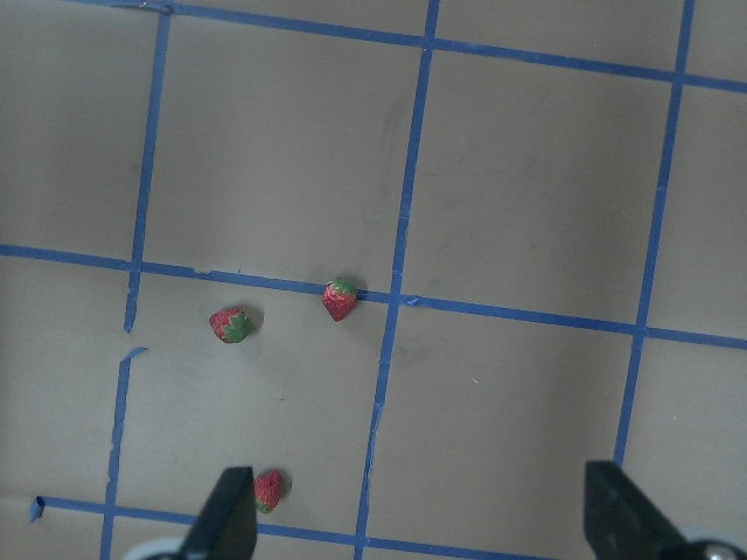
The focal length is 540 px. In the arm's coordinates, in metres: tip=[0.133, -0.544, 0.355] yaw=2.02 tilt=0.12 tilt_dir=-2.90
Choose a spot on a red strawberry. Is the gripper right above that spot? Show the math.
Red strawberry: pixel (341, 294)
Spot straight below the gripper: (383, 348)
Gap right in the picture ≈ -0.037 m
Gap up in the picture ≈ 0.052 m
Picture right, in the arm's axes = (cos(yaw), sin(yaw)) = (cos(2.02), sin(2.02)) = (-0.434, 0.901)
Picture up, in the arm's axes = (-sin(yaw), cos(yaw)) = (-0.901, -0.434)
Move = gap right × picture right + gap up × picture up = -0.037 × (-0.434, 0.901) + 0.052 × (-0.901, -0.434) = (-0.031, -0.056) m
New position = tip + move = (0.133, -0.544) + (-0.031, -0.056) = (0.102, -0.600) m
Distance to move = √((-0.031)² + (-0.056)²) = 0.064 m
Lined up (within 0.02 m)? 0.064 ≥ 0.02, so no
